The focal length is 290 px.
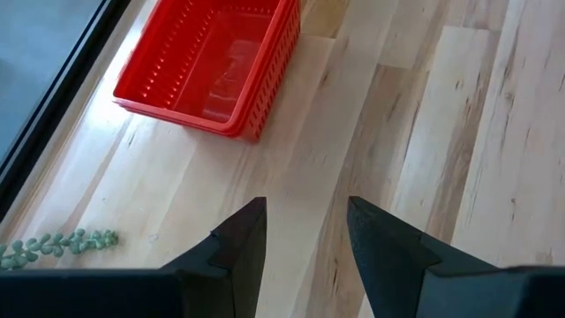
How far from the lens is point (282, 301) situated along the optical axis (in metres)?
0.214

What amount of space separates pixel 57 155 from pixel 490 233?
413 mm

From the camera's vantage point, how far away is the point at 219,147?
0.267 m

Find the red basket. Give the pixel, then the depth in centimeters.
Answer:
(212,65), 27.8 centimeters

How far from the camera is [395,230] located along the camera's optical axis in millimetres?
77

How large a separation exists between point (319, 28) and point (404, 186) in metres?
0.173

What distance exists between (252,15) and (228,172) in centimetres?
15.9

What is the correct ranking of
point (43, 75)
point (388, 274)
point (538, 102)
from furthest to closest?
point (43, 75), point (538, 102), point (388, 274)

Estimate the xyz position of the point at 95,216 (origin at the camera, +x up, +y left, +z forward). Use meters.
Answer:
(-0.054, 0.184, 0.276)

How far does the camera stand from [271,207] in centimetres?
23.8

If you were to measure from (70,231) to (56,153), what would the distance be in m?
0.096

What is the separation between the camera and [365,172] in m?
0.228

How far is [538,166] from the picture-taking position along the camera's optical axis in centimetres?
20.0

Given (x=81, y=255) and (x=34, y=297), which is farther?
(x=81, y=255)

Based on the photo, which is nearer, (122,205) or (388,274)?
(388,274)

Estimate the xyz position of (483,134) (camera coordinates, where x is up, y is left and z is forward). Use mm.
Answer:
(20, -151, 215)

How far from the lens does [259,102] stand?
0.731ft

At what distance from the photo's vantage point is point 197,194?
0.257 m
